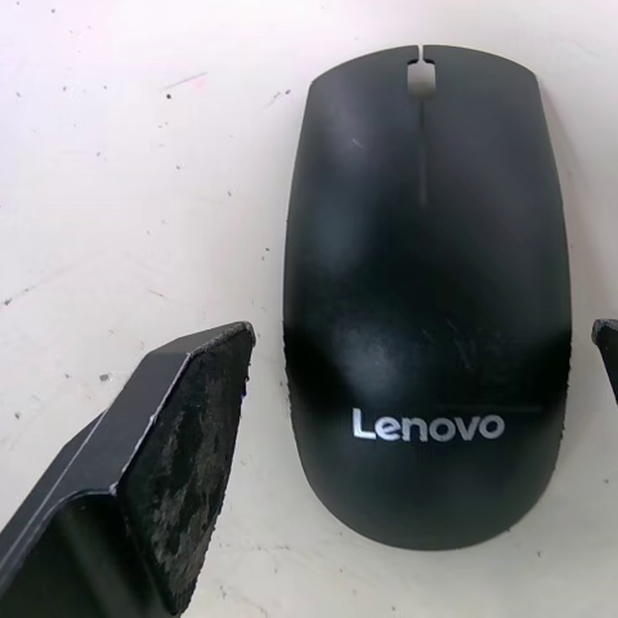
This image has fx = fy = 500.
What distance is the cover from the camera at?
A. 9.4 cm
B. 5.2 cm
A
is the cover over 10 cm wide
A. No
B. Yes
A
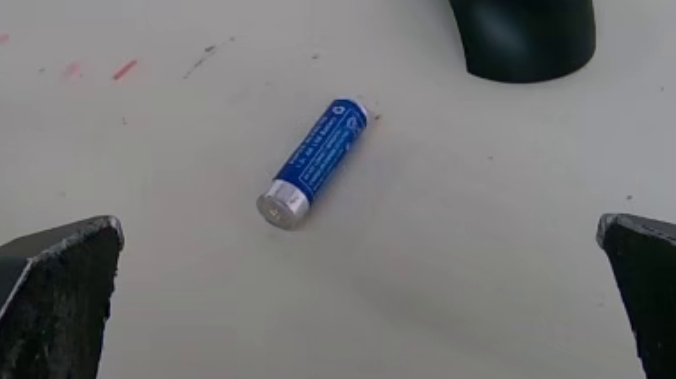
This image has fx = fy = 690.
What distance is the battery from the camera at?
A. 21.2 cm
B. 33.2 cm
A
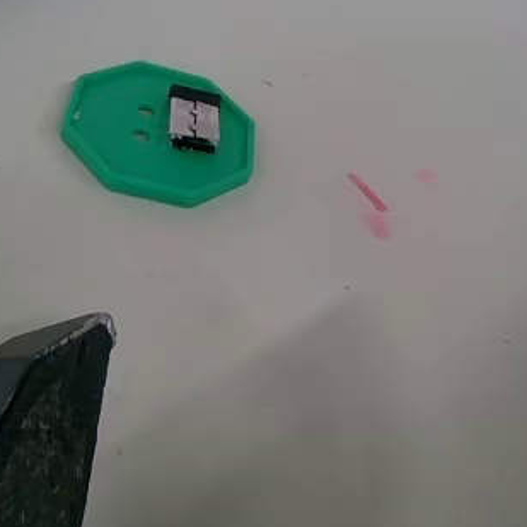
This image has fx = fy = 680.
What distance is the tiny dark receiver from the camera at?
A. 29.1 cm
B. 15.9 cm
B
